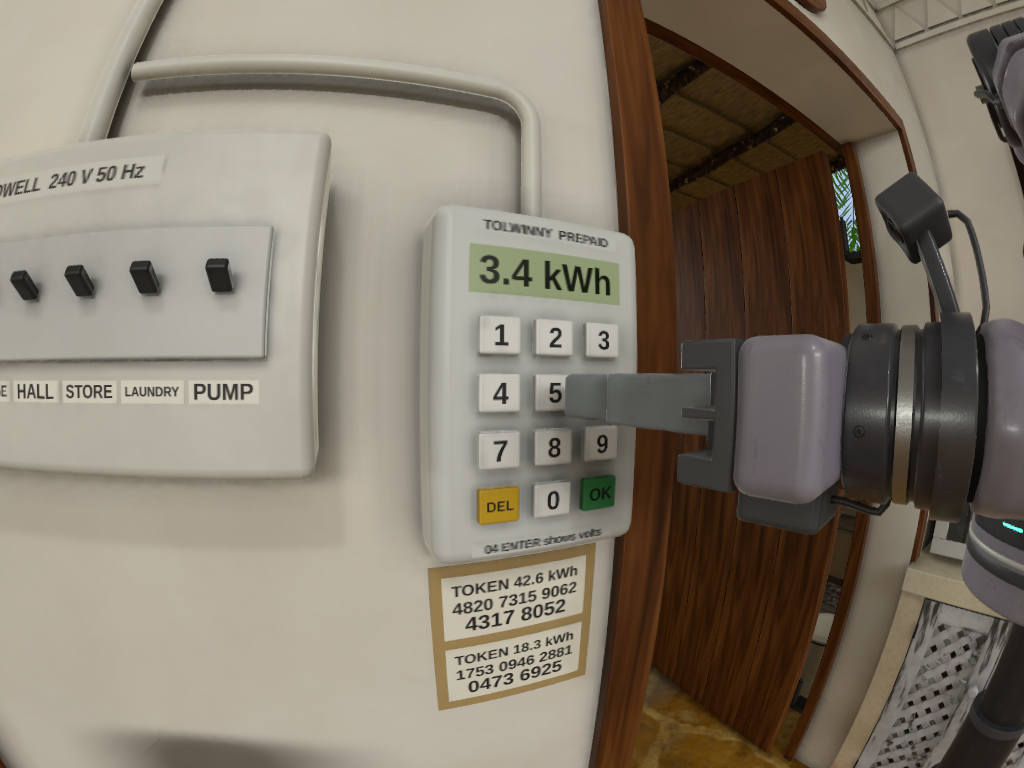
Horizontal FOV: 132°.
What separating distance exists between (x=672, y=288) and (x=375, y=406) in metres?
0.27

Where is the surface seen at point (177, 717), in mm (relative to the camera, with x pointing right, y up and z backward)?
(-287, -286, -226)

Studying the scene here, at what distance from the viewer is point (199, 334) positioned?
7.26 inches

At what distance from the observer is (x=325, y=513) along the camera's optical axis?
0.29m

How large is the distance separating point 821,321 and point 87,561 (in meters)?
1.55

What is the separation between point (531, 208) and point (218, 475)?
27.2cm

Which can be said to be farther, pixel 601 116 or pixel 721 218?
pixel 721 218

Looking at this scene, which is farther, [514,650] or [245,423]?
[514,650]

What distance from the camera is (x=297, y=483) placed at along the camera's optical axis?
0.28m

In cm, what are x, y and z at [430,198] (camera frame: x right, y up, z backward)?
(-6.1, 13.9, -31.1)

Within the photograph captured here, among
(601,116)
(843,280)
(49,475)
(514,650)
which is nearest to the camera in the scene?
(49,475)

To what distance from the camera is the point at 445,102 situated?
0.31 m

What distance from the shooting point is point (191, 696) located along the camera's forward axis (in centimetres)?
23.5

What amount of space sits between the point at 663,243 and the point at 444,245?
0.21m

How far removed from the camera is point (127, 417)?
0.569 ft

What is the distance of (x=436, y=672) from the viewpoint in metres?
0.32

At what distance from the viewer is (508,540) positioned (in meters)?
0.29

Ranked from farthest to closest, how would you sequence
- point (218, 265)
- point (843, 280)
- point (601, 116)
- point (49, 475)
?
1. point (843, 280)
2. point (601, 116)
3. point (49, 475)
4. point (218, 265)

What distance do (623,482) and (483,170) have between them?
0.27 m

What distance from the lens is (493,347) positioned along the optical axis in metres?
0.27

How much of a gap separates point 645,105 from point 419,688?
58.2 centimetres

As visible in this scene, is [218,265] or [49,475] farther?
[49,475]

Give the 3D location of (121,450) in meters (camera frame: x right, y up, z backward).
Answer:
(-0.209, -0.036, -0.172)
